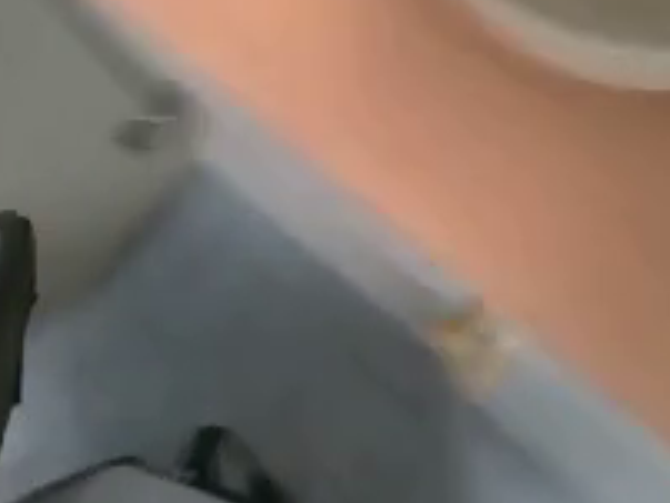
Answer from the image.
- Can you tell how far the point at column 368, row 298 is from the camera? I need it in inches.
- 44.6 in
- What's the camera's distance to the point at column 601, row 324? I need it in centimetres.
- 30.4 cm
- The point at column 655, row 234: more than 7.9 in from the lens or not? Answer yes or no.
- yes
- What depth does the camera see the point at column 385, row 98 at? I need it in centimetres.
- 33.6 cm
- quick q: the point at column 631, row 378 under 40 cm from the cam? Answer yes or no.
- yes
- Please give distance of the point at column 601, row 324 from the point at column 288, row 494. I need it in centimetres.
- 83.9 cm
